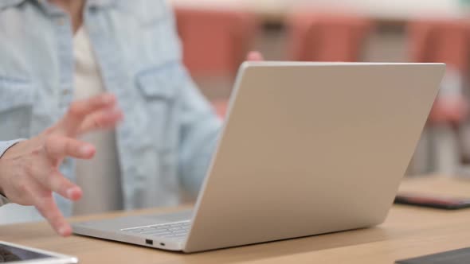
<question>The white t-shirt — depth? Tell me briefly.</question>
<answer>About 2.14 m from the camera.</answer>
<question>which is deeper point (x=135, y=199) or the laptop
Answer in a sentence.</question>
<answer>I'd go with point (x=135, y=199).</answer>
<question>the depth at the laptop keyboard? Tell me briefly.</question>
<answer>1.59 m, roughly.</answer>
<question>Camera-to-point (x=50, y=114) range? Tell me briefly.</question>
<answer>Roughly 2.06 m.</answer>
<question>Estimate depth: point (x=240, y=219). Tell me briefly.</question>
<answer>About 1.52 m.</answer>
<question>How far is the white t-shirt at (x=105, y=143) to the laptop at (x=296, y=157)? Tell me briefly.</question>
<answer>~0.70 m</answer>
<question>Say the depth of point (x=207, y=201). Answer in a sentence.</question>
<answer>I'd say 1.47 m.</answer>
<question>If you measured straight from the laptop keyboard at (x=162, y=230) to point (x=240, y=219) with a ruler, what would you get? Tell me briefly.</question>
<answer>Around 0.12 m.</answer>
